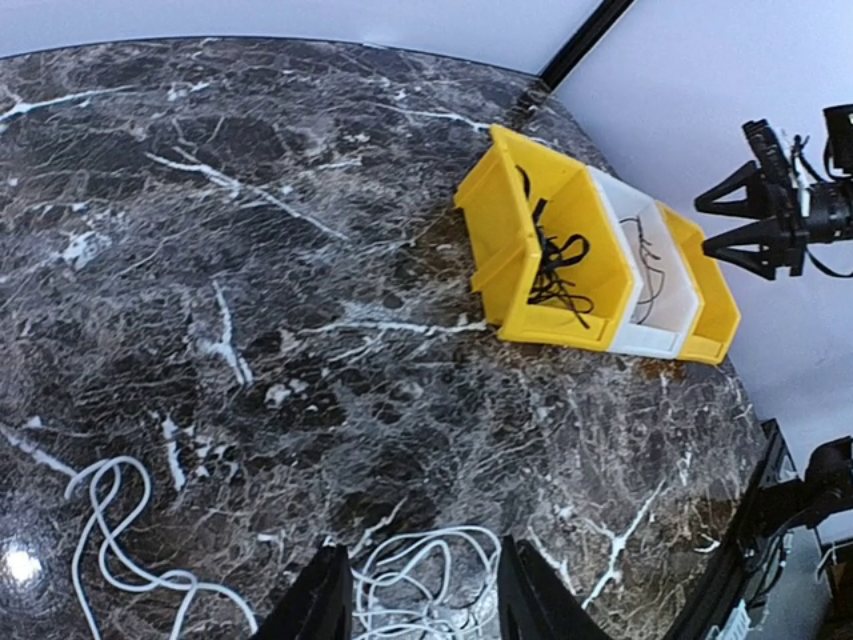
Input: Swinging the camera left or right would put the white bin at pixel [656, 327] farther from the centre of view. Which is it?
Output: left
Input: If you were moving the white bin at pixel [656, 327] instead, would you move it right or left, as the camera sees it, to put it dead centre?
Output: left
